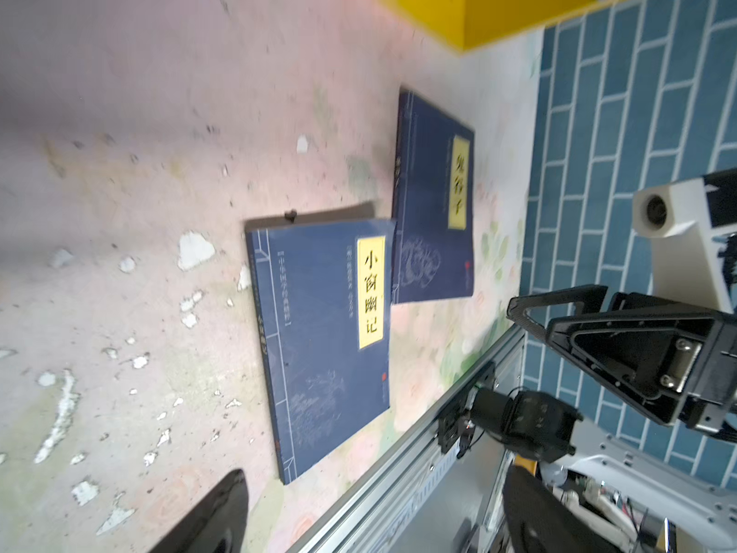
Q1. What's the distance to the point at (176, 150) from the camera position? (Unit: cm) Reply in plain English.
A1. Seen from the camera, the point at (176, 150) lies at a depth of 16.6 centimetres.

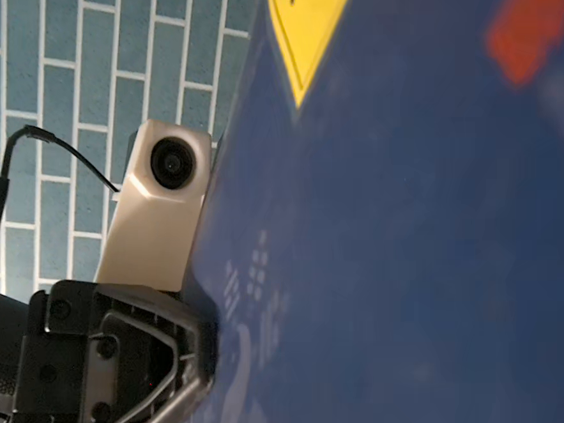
Q2. What's the distance to the point at (83, 9) from the camera position? (Unit: cm) Reply in plain English.
A2. Seen from the camera, the point at (83, 9) lies at a depth of 46.8 centimetres.

